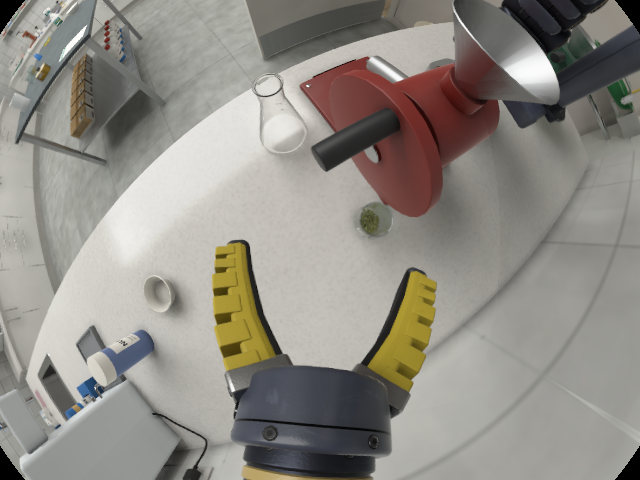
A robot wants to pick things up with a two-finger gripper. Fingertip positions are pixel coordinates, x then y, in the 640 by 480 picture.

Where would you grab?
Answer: [[252, 112], [296, 97]]

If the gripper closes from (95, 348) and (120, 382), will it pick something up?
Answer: Yes

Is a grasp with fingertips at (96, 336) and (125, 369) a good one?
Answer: No

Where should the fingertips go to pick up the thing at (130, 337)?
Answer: [[96, 346], [119, 383]]

